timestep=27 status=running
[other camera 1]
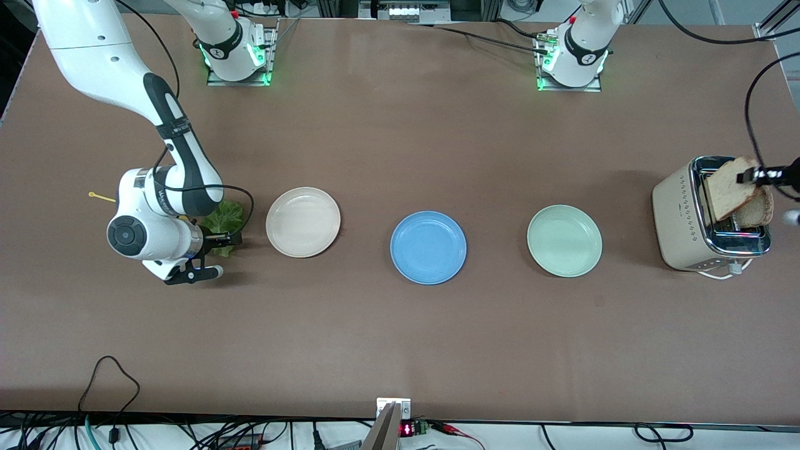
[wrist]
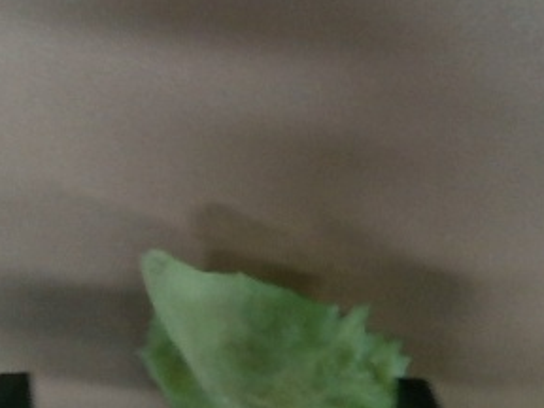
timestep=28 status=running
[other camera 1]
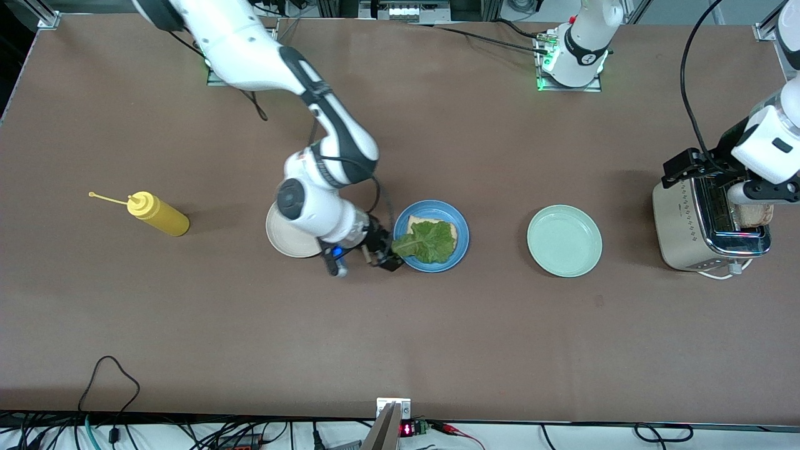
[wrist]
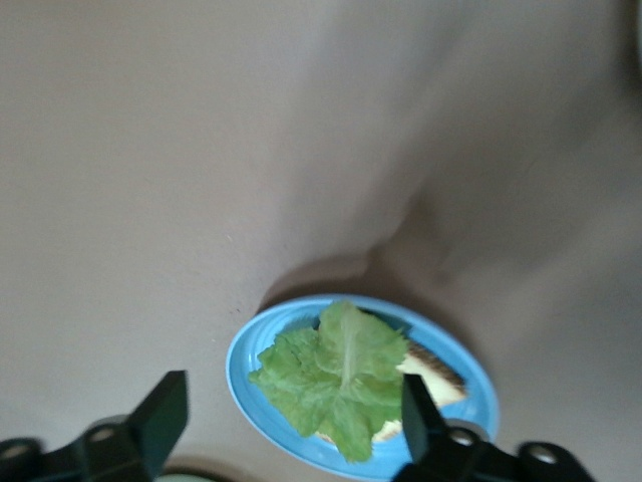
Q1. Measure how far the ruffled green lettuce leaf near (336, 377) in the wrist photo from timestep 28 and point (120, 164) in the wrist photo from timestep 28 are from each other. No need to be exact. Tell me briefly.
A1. Somewhere around 20 cm.

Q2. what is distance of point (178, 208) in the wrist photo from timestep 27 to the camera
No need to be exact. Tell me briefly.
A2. Maybe 17 cm.

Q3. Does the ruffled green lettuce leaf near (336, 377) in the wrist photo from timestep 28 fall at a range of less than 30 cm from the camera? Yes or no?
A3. Yes

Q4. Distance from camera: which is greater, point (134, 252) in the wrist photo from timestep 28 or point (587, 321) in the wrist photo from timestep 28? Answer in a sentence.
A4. Point (134, 252) in the wrist photo from timestep 28 is more distant.

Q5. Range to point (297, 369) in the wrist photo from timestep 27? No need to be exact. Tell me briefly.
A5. 16 cm.

